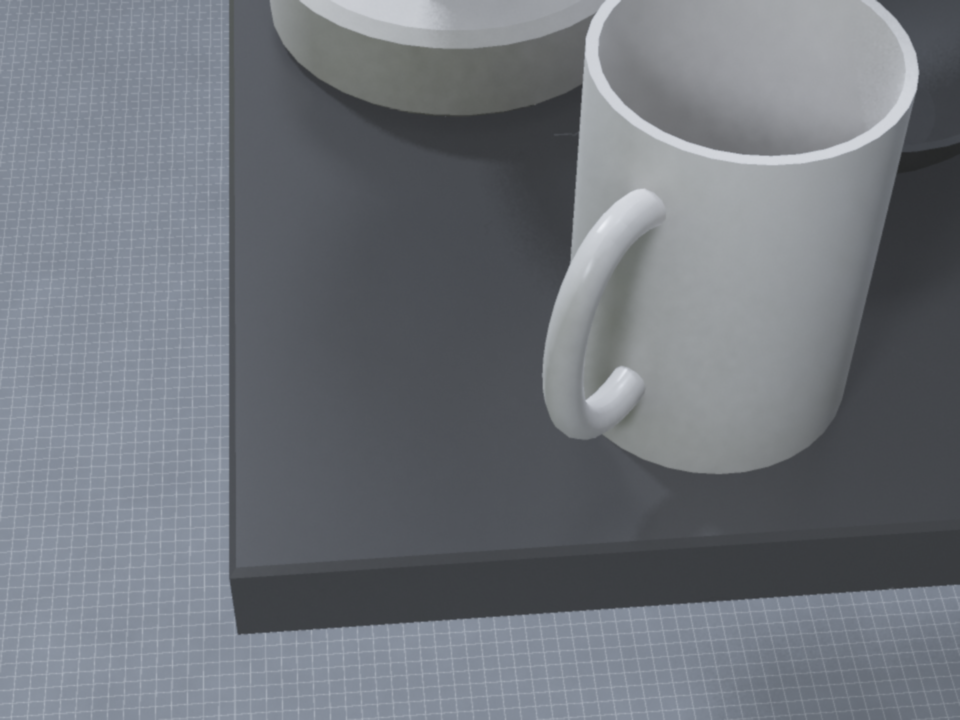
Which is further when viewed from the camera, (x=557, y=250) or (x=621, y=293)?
(x=557, y=250)

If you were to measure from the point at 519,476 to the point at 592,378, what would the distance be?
1.31 inches

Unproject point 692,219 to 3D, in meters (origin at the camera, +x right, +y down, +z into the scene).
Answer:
(0.050, -0.033, 0.437)

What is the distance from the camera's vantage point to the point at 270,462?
0.504m

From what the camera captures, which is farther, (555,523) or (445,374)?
(445,374)

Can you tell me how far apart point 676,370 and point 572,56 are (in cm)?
15.9

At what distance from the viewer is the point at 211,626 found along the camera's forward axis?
1.309 m

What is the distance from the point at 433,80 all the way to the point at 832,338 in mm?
174

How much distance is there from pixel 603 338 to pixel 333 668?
841 millimetres

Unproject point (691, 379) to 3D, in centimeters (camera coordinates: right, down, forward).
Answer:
(5.5, 0.5, 47.7)

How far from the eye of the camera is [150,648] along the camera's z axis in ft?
4.252

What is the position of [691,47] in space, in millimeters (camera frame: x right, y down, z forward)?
(56, -83, 491)

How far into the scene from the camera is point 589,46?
1.472ft

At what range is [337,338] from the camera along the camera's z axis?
21.08 inches

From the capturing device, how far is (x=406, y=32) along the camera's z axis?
0.579 meters

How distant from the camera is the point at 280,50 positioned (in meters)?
0.625

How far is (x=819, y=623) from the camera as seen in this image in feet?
4.323

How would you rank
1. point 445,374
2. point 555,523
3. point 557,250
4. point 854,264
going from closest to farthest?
point 854,264, point 555,523, point 445,374, point 557,250

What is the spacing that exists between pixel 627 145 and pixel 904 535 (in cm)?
13.9

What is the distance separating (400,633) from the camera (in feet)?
4.289

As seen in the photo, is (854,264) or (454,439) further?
(454,439)

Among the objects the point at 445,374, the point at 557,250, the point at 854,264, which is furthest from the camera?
the point at 557,250

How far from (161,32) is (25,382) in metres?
0.454
